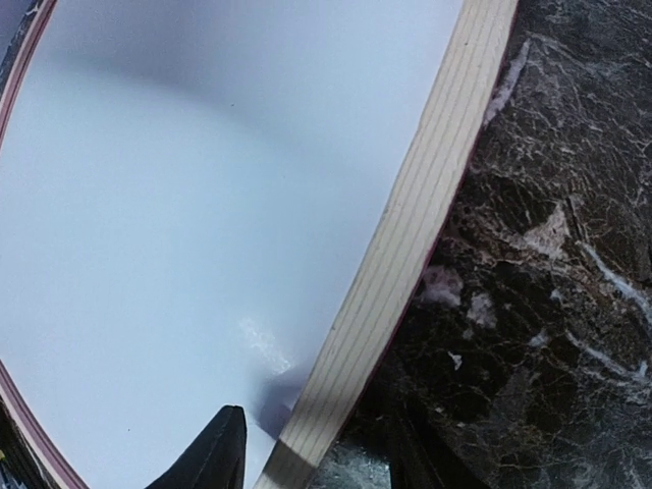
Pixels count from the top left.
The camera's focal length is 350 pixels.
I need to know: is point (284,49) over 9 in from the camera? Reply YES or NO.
NO
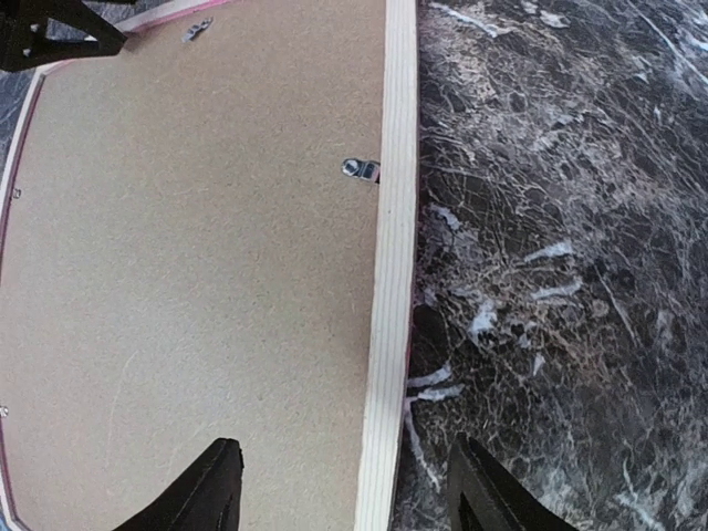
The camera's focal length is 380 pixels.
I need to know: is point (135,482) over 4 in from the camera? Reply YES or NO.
YES
